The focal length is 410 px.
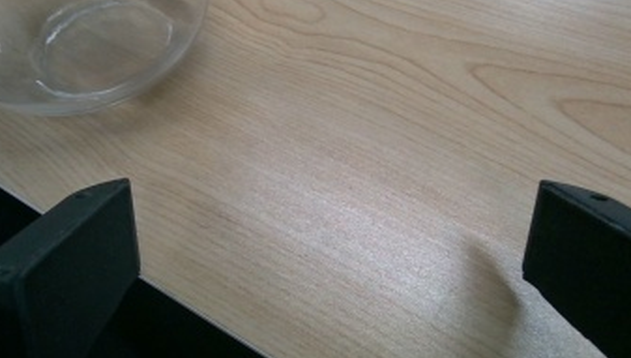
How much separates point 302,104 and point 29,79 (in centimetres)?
9.1

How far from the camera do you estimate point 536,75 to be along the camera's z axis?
0.135 metres

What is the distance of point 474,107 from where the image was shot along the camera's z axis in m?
0.129

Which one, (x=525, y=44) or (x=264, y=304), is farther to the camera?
(x=525, y=44)

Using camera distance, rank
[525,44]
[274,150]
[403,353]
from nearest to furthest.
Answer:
[403,353] < [274,150] < [525,44]

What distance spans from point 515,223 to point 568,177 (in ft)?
0.076

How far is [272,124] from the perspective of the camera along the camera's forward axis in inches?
4.91

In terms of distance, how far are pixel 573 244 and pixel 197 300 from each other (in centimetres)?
8.3

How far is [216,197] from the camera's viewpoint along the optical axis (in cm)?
11.3

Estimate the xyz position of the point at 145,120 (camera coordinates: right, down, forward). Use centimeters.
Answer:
(-5.4, -1.8, 12.4)

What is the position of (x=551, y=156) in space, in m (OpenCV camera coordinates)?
(0.069, -0.007, 0.122)

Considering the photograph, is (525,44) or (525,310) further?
(525,44)

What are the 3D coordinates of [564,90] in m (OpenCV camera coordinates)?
(0.079, -0.028, 0.133)

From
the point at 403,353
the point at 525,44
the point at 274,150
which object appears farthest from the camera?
the point at 525,44

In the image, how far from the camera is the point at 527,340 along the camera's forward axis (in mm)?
99

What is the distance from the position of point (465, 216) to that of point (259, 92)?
0.236 ft

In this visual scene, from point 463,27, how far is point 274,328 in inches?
4.65

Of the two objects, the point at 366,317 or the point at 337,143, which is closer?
the point at 366,317

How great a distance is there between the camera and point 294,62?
0.136 m

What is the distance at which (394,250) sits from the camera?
0.355ft

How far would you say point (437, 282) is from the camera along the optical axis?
105 mm

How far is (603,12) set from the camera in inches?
5.87

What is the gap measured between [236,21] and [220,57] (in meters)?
0.017
